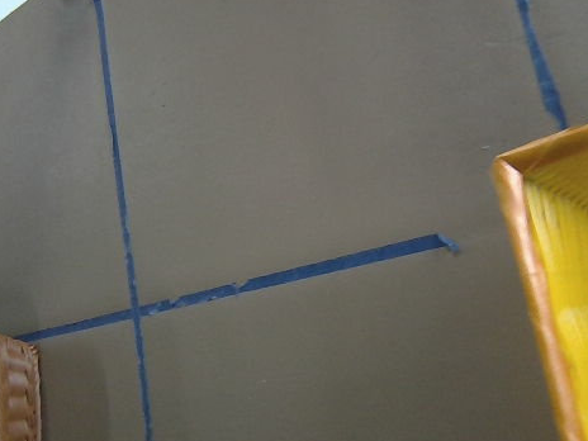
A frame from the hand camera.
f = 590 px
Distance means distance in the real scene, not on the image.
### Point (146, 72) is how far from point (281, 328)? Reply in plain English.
The distance from point (281, 328) to point (146, 72) is 11.3 inches.

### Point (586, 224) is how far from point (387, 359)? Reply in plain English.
The distance from point (387, 359) to point (586, 224) is 6.3 inches.

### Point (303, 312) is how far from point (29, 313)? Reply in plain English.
The distance from point (29, 313) to point (303, 312) is 14.4 inches.

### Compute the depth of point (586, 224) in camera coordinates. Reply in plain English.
Point (586, 224) sits 13.0 inches from the camera.

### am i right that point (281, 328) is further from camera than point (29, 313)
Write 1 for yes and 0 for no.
0

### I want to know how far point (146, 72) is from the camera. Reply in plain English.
The estimated depth of point (146, 72) from the camera is 22.5 inches.

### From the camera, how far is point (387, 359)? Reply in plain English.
The range from the camera to point (387, 359) is 16.4 inches.

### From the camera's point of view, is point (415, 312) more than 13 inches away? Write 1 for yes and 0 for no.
1

